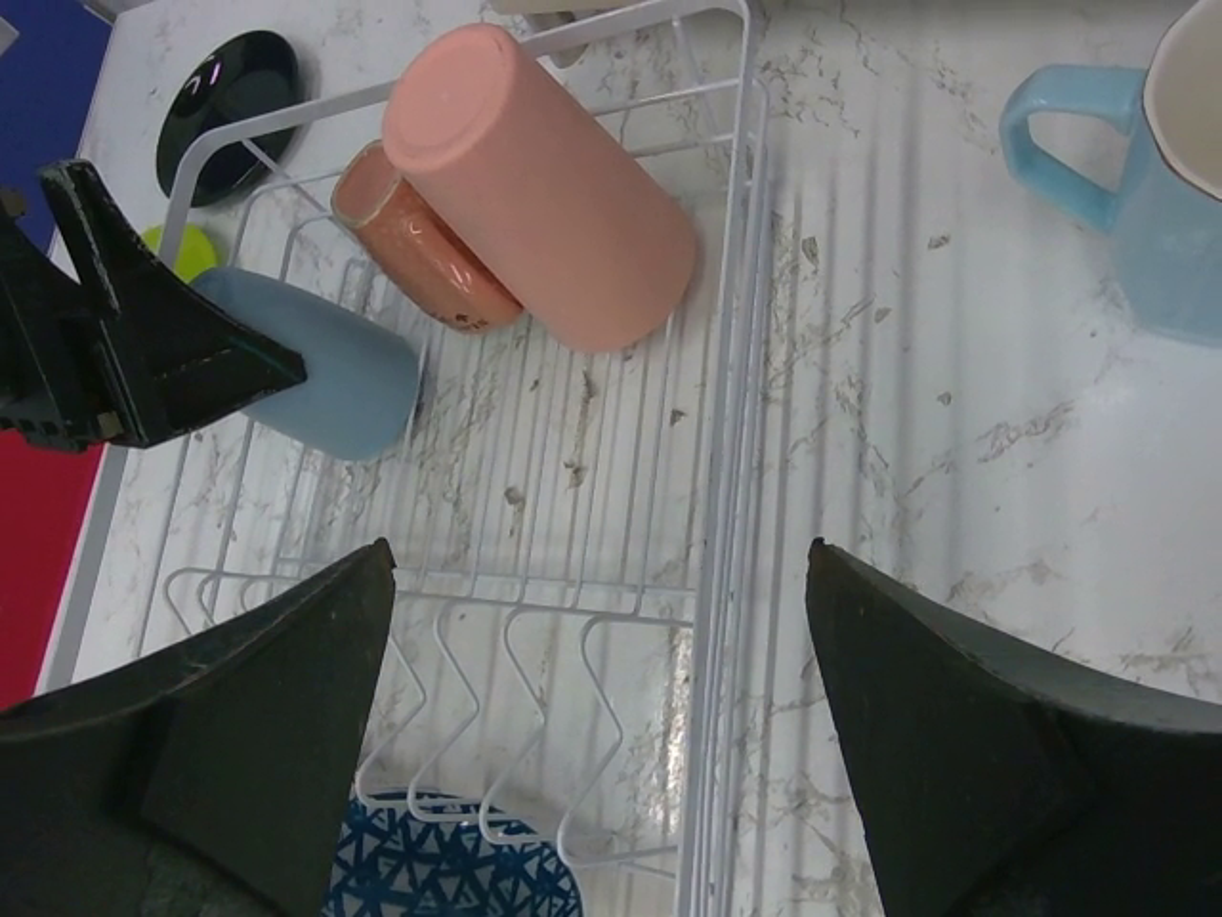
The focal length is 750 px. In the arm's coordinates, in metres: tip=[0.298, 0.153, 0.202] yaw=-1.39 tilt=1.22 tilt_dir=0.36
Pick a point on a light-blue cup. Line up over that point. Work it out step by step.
Light-blue cup: at (1159, 220)
Where the gripper would land: (798, 634)
Error right in the picture ≈ 0.132 m
Error up in the picture ≈ 0.105 m
Picture right, in the arm's axes = (cos(yaw), sin(yaw)) = (cos(-1.39), sin(-1.39)) = (0.180, -0.984)
Picture up, in the arm's axes = (-sin(yaw), cos(yaw)) = (0.984, 0.180)
Move = error right × picture right + error up × picture up = 0.132 × (0.180, -0.984) + 0.105 × (0.984, 0.180) = (0.127, -0.111) m
New position = tip + move = (0.298, 0.153) + (0.127, -0.111) = (0.425, 0.042) m
Length of the move = √(0.127² + (-0.111)²) = 0.169 m
Lined up before moving (within 0.02 m)? 0.169 ≥ 0.02, so no
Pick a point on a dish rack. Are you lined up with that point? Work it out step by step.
Dish rack: at (562, 507)
Where the gripper would land: (798, 634)
Error right in the picture ≈ -0.112 m
Error up in the picture ≈ 0.067 m
Picture right, in the arm's axes = (cos(yaw), sin(yaw)) = (cos(-1.39), sin(-1.39)) = (0.180, -0.984)
Picture up, in the arm's axes = (-sin(yaw), cos(yaw)) = (0.984, 0.180)
Move = error right × picture right + error up × picture up = -0.112 × (0.180, -0.984) + 0.067 × (0.984, 0.180) = (0.046, 0.122) m
New position = tip + move = (0.298, 0.153) + (0.046, 0.122) = (0.344, 0.275) m
Length of the move = √(0.046² + 0.122²) = 0.130 m
Lined up (within 0.02 m)? 0.130 ≥ 0.02, so no
